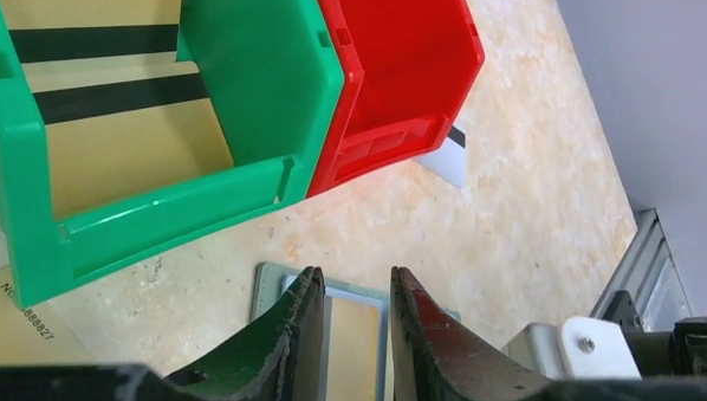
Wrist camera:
> Would you say the spot at (338, 55) is behind the spot at (12, 254), depth-wise, from the camera's view? Write 1 for yes and 0 for no.
1
> How much distance separates the camera from the spot at (485, 209)? Reply in plain English.
The photo places the spot at (485, 209) at a depth of 0.405 metres.
> In terms of distance from the camera, does the spot at (487, 165) exceed the spot at (357, 84)? Write 1 for yes and 0 for no.
1
> How far does the camera sit from the spot at (150, 348)? Reply in plain English.
The distance between the lens and the spot at (150, 348) is 0.205 metres.
> If you stretched a string from the spot at (338, 55) straight to the spot at (485, 209), how long would it be? Reply in plain English.
The spot at (338, 55) and the spot at (485, 209) sit about 0.241 metres from each other.
> In this picture, how far from the camera is the spot at (453, 217)? Reply in plain English.
The depth of the spot at (453, 217) is 0.371 metres.
